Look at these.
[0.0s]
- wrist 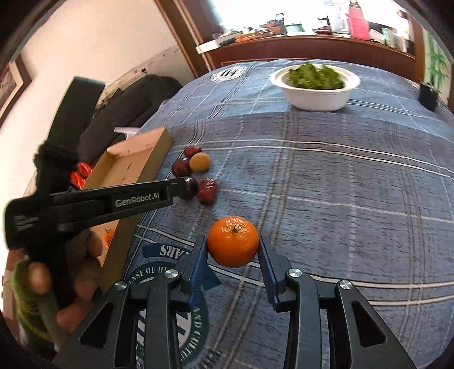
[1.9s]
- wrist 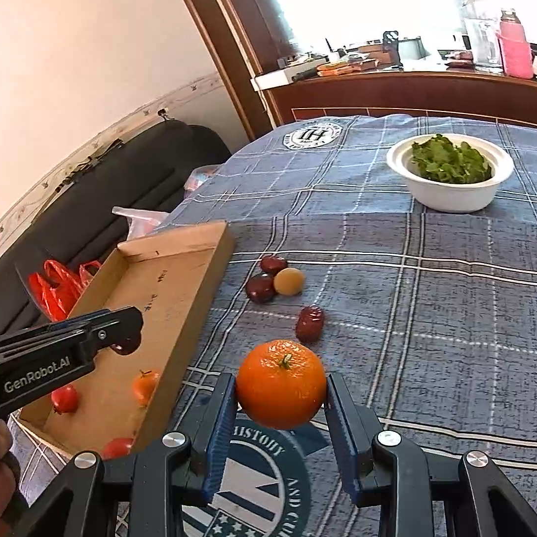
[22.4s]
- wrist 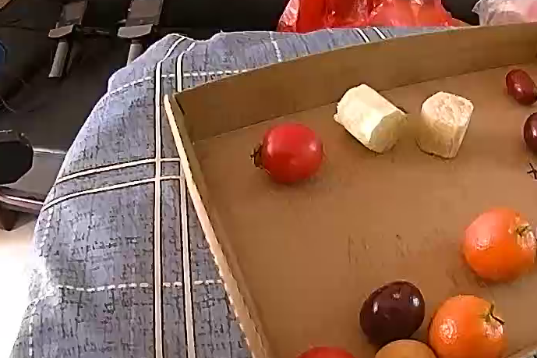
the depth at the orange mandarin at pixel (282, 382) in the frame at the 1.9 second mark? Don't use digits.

ten centimetres

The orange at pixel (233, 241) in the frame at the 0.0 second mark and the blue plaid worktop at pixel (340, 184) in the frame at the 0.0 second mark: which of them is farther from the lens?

the blue plaid worktop

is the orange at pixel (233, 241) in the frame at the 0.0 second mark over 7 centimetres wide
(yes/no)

no

